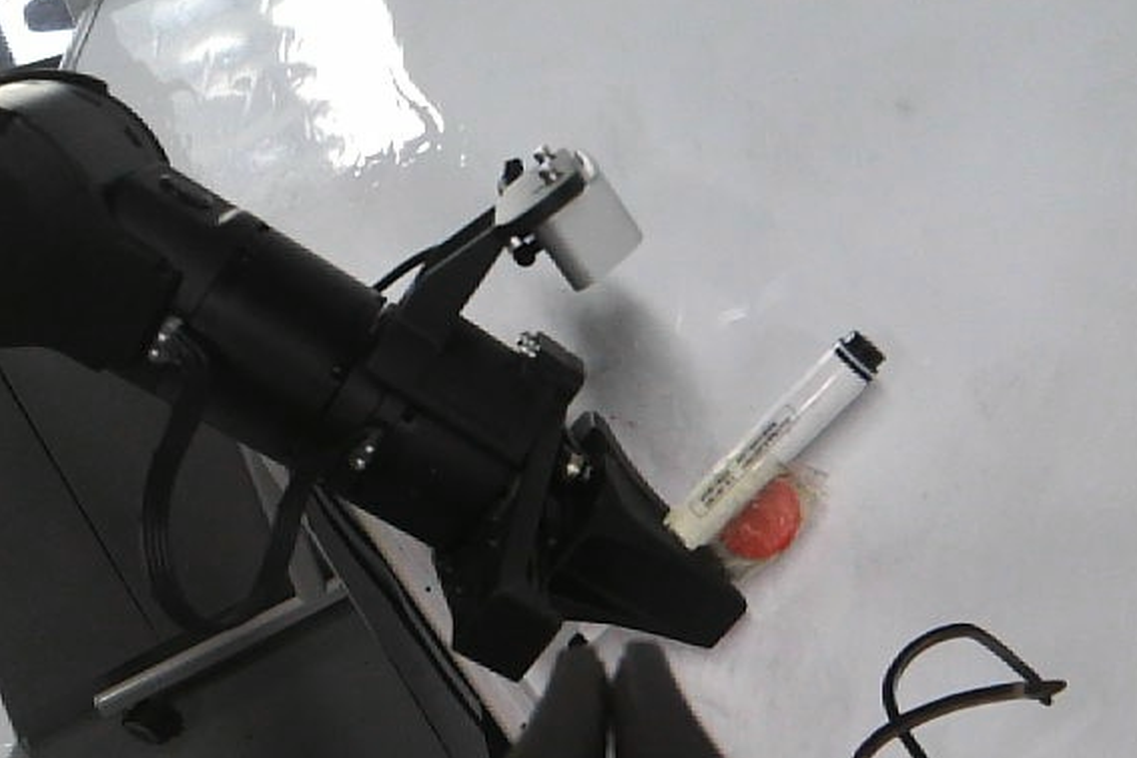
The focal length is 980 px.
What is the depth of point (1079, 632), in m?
0.255
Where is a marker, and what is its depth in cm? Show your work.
Pixel: (843, 369)
Edges: (758, 423), (793, 458)
Size in the image = sqrt((793 - 758)^2 + (458 - 423)^2) = 49 px
Real size: about 1.5 cm
Depth = focal length * real size / size in the image = 980 * 1.5 / 49 = 30.0 cm
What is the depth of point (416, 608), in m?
0.428
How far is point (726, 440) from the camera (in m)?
0.332
